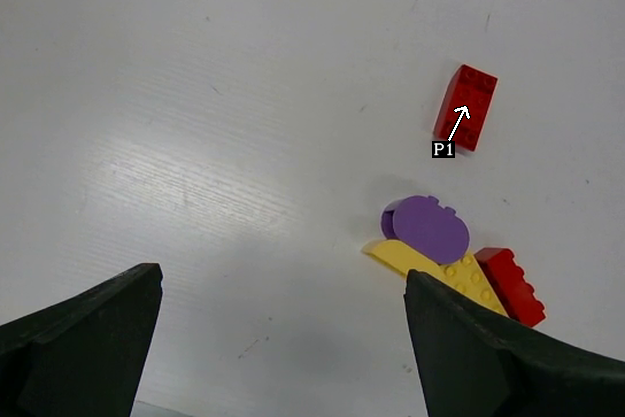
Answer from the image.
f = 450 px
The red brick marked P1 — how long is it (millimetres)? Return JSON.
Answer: {"value_mm": 62}
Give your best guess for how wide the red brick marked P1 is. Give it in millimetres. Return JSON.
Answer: {"value_mm": 36}
